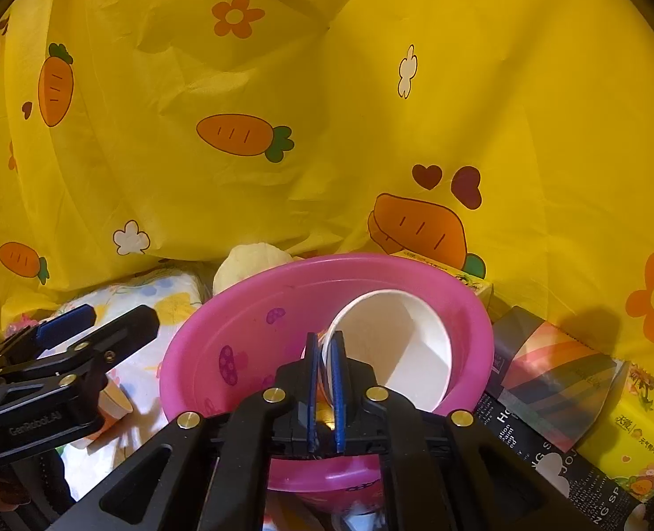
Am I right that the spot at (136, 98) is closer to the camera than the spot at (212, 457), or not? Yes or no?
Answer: no
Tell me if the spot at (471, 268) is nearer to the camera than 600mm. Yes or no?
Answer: yes
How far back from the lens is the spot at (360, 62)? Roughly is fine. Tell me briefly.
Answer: Estimated at 320mm.
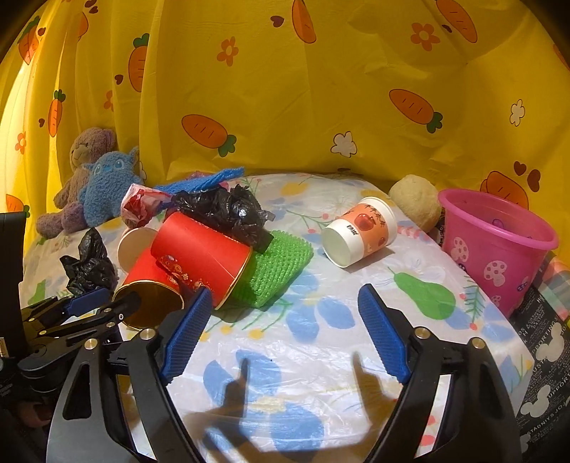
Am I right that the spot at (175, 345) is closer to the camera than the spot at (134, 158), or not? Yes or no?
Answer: yes
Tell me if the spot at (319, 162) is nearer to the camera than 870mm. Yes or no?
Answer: yes
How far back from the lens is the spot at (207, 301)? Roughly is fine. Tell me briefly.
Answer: Estimated at 106mm.
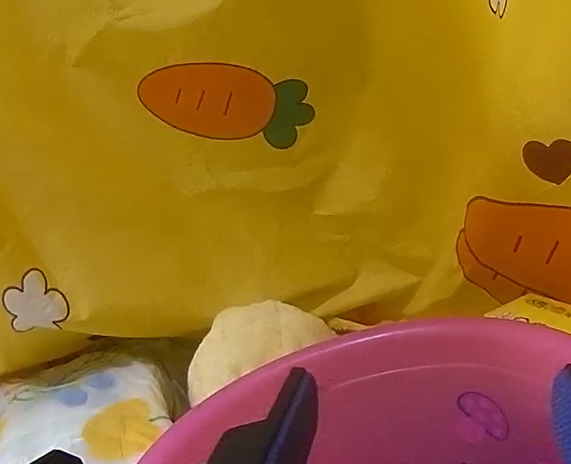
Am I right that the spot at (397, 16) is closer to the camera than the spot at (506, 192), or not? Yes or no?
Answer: no
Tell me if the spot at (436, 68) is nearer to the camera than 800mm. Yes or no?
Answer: yes
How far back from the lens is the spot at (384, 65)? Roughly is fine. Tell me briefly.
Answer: Estimated at 459mm.
